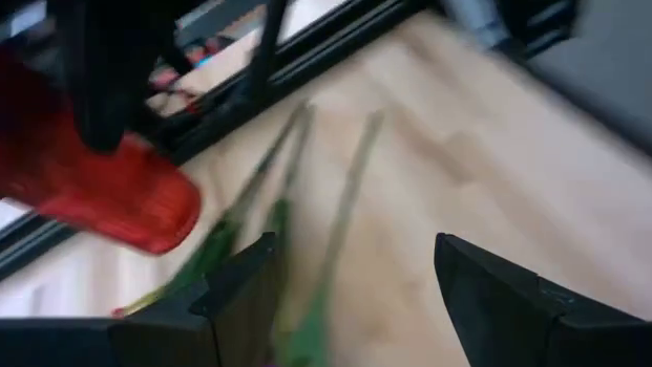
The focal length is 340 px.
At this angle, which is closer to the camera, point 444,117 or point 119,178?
point 119,178

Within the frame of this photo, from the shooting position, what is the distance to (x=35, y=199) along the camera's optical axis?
141 mm

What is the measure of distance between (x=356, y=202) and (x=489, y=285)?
0.231 m

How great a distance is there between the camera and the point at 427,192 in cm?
28.4

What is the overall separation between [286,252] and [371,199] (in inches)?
3.53

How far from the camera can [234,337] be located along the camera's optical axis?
0.218 feet

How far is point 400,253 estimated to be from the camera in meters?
0.267

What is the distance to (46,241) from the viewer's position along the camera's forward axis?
0.439m

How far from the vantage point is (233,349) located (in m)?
0.066

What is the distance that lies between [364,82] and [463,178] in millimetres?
163

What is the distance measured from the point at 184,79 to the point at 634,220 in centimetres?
53.8

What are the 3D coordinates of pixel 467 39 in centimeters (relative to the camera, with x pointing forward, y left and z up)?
(35.2, -14.7, 15.0)

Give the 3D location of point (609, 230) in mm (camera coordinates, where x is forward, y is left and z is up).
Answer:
(221, -188, -31)

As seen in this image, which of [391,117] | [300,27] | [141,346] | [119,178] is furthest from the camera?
[300,27]

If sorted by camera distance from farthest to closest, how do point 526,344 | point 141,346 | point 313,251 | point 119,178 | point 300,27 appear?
point 300,27
point 313,251
point 119,178
point 526,344
point 141,346

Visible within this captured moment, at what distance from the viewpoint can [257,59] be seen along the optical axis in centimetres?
37.7

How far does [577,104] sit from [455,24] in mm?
159

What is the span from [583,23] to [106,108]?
2.145ft

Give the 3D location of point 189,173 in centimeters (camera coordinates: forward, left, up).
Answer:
(41.4, 16.6, 1.2)

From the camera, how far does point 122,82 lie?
151mm

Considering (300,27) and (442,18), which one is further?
(300,27)

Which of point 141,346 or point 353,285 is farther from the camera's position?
point 353,285

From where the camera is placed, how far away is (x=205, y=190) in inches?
15.27
